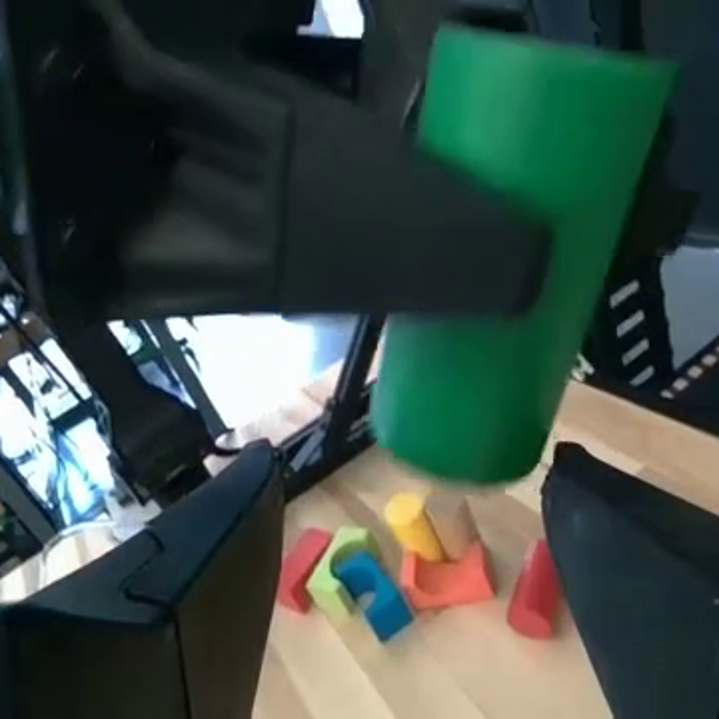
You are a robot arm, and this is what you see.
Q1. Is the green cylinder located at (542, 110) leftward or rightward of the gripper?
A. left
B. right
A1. B. right

